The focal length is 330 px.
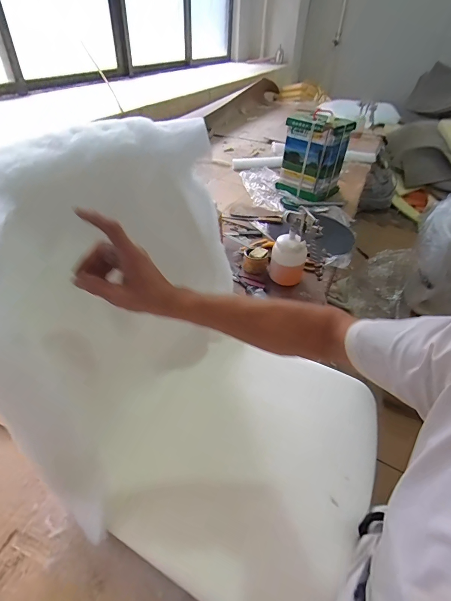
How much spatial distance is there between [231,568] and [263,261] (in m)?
0.795

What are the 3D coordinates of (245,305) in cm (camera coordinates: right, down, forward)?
(2.6, 0.7, 43.2)

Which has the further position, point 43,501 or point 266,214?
point 266,214

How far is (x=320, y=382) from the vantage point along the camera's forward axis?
693mm

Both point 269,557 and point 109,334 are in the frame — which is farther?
point 109,334

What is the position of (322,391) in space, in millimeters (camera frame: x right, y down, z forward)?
(206, 192, 693)

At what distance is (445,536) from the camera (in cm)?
22.9

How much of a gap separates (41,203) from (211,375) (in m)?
0.468

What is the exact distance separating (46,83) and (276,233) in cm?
177.7

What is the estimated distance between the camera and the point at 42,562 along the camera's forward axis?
0.511m

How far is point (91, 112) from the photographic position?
1.740 m

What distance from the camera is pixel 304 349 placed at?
0.454 m

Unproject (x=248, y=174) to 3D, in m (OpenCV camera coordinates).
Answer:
(0.119, -0.654, 1.694)

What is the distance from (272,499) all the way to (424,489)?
0.327 m

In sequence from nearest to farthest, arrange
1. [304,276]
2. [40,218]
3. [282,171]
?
[40,218]
[304,276]
[282,171]

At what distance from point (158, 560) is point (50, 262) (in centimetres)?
45.1

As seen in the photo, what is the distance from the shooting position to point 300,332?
0.436 m

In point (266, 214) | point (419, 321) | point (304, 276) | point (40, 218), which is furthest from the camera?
point (266, 214)

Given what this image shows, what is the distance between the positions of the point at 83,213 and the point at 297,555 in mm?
554

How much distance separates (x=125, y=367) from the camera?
0.691 m

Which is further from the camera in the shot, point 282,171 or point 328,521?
point 282,171

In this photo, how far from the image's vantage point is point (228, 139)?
217.2 centimetres

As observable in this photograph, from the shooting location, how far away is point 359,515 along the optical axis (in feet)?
1.696
